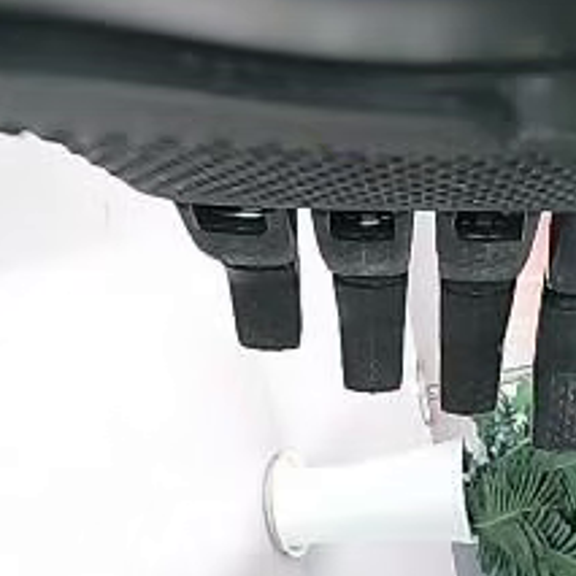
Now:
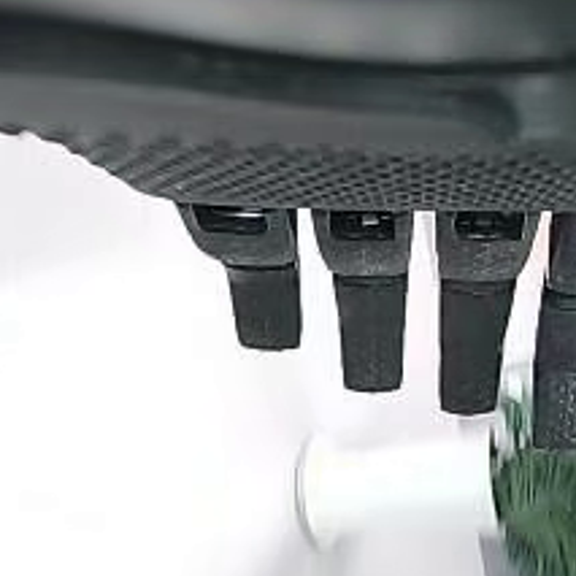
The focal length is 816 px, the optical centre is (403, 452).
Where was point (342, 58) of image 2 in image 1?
on the gripper
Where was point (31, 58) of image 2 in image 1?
on the gripper
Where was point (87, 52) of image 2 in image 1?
on the gripper
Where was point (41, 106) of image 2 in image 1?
on the gripper
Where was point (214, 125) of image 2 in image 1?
on the gripper
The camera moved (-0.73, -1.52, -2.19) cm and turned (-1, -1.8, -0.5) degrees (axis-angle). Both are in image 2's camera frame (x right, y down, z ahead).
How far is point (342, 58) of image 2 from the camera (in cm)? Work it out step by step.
Same point in image 1: it moves with the camera, so can't triangulate
Depth by eye ≈ 5.3 cm
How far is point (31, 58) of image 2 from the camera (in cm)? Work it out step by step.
Same point in image 1: it moves with the camera, so can't triangulate
Depth by eye ≈ 5.6 cm
